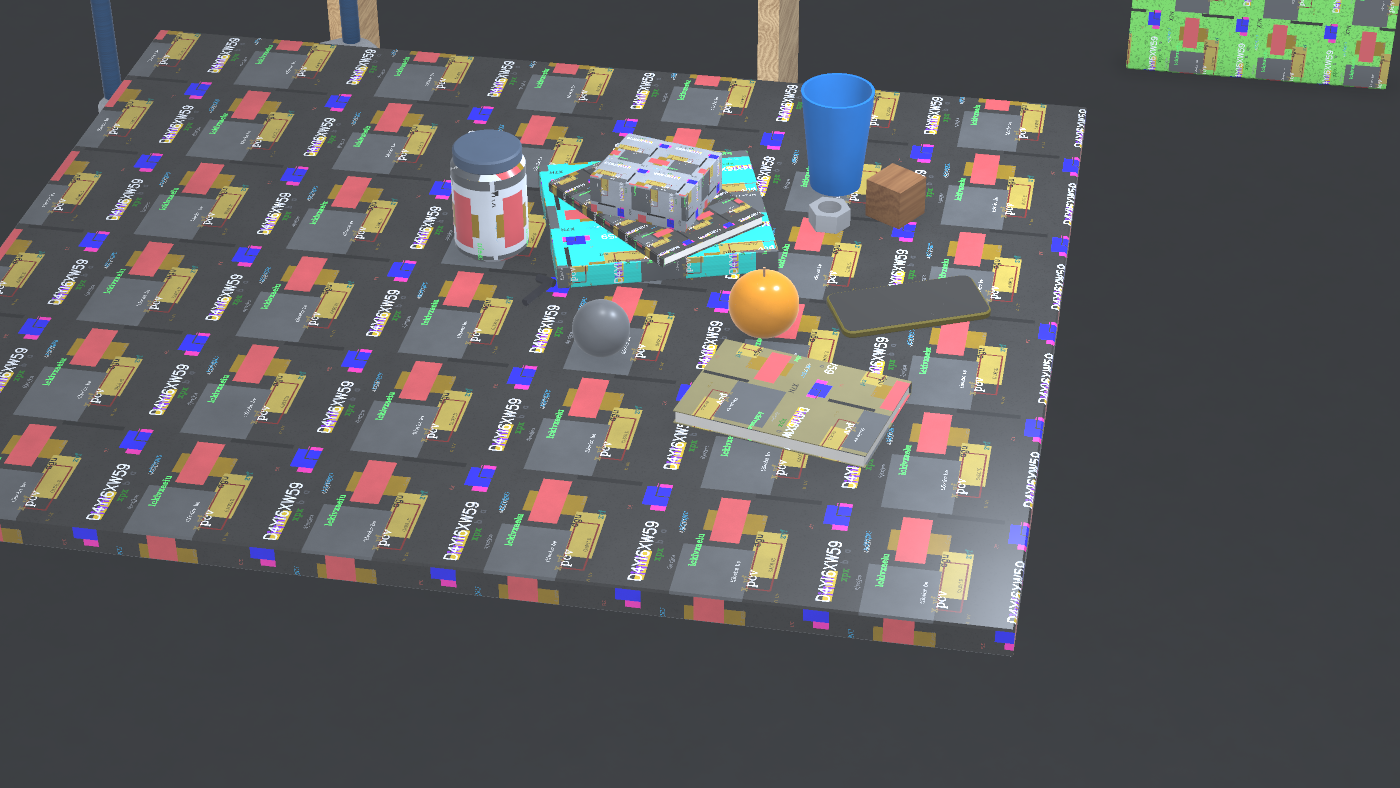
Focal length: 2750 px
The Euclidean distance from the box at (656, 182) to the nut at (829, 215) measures 19 cm.
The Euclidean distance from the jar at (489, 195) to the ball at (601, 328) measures 22 cm.
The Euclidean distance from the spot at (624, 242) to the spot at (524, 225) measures 11 cm.
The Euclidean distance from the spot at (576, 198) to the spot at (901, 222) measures 34 cm.
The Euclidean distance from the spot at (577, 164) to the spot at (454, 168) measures 20 cm.
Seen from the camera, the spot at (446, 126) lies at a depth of 307 cm.
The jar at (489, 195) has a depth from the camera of 278 cm.
